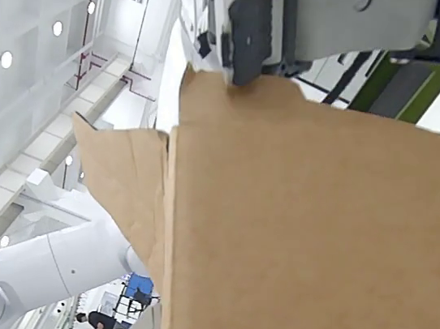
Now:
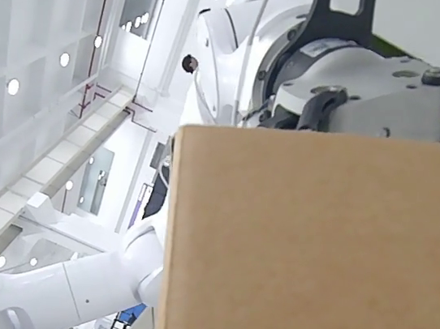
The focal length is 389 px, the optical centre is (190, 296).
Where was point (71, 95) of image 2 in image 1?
[66, 65]
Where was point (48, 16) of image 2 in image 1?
out of view
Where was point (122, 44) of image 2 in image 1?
[117, 9]
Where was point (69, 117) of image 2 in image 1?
[65, 89]
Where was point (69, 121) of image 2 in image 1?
[65, 93]
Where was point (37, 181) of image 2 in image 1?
[36, 157]
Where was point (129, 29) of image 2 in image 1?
out of view
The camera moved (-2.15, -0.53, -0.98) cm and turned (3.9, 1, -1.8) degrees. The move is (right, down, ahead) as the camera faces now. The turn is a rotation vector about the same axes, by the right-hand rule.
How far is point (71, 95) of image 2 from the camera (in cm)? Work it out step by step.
Same point in image 1: (66, 65)
Lens distortion: too large to triangulate
Estimated depth: about 612.6 cm
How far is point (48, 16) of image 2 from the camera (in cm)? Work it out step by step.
Same point in image 1: out of view, so can't triangulate
Estimated depth: about 499.1 cm
